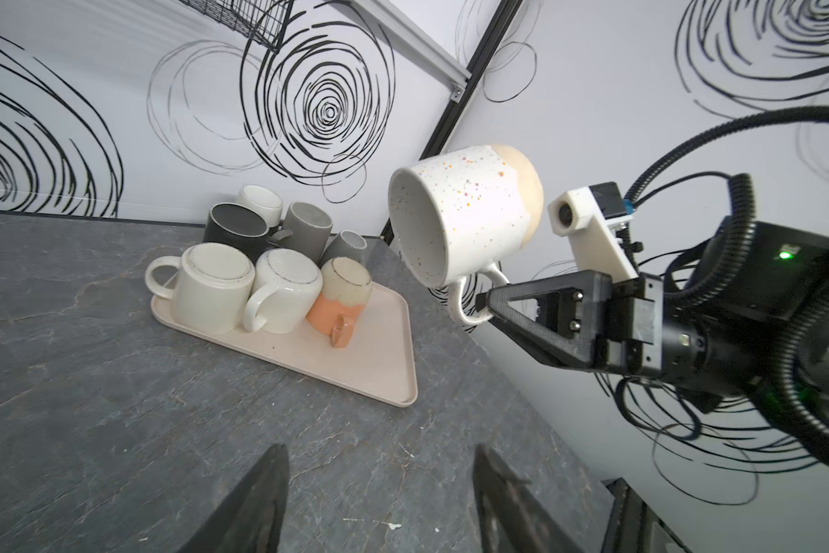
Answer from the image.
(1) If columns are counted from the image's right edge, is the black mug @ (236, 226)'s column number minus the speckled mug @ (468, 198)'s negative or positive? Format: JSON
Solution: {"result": "positive"}
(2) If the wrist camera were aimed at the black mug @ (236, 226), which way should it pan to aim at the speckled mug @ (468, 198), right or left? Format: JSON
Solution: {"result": "right"}
